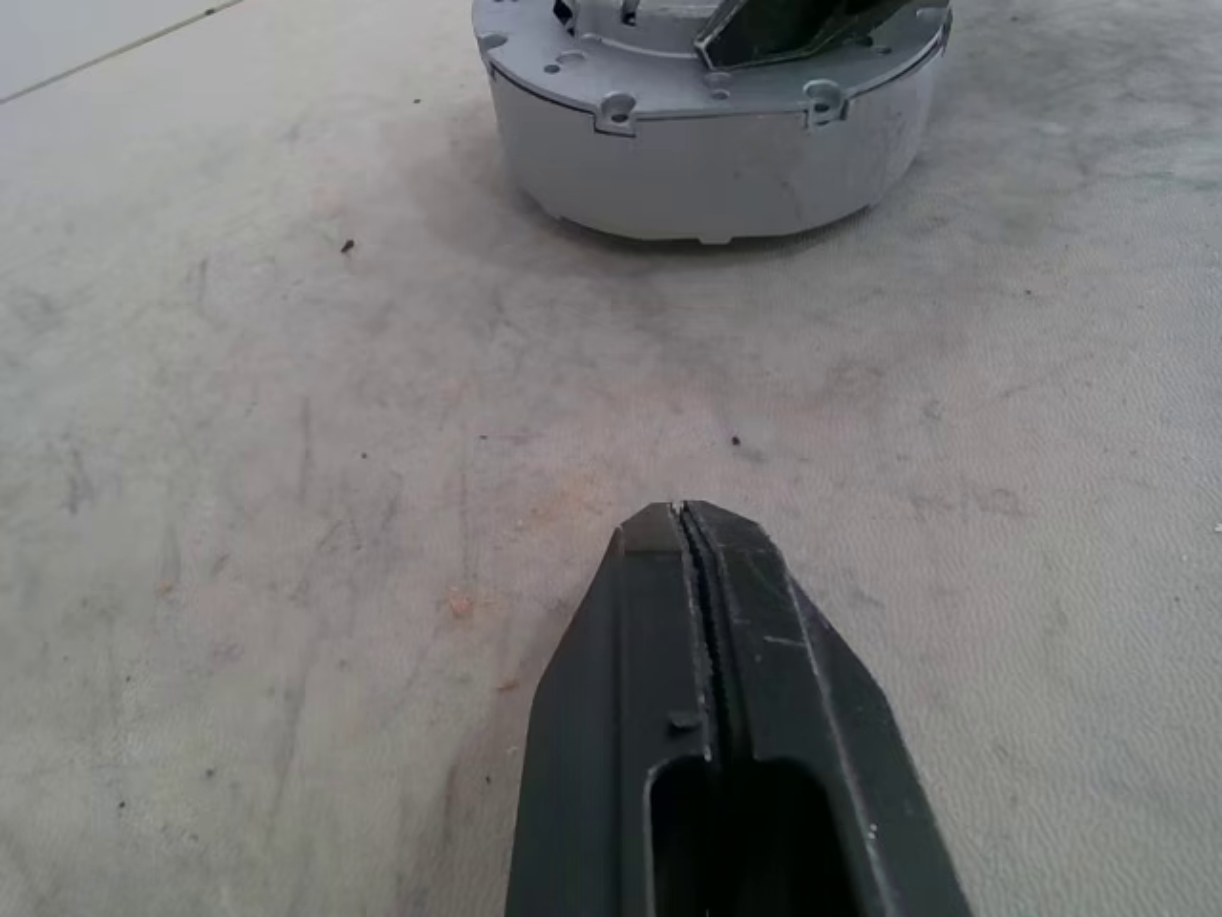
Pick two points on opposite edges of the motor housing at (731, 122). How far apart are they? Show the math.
Real size ≈ 7.5 cm
Endpoints: (497, 122), (925, 122)
Apparent size = 925 - 497 = 428 px
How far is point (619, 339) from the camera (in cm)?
12.1
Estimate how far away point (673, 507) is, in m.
0.098
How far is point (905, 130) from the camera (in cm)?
12.6
